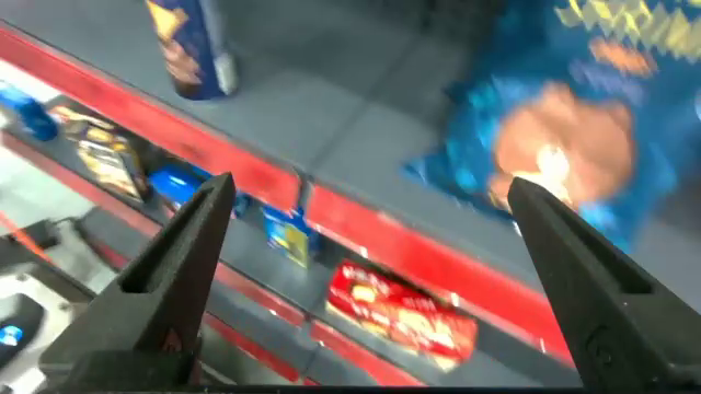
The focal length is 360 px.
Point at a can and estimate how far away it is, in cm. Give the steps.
Location: (200, 66)
Endpoints: (164, 54), (223, 36)
Apparent span = sqrt((223 - 164)^2 + (54 - 36)^2) = 62 px
Physical span ≈ 5.3 cm
Distance from the camera = focal length * physical span / apparent span = 360 * 5.3 / 62 = 30.8 cm
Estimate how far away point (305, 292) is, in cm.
67.3
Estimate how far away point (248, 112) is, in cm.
36.0
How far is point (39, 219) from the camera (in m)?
1.180
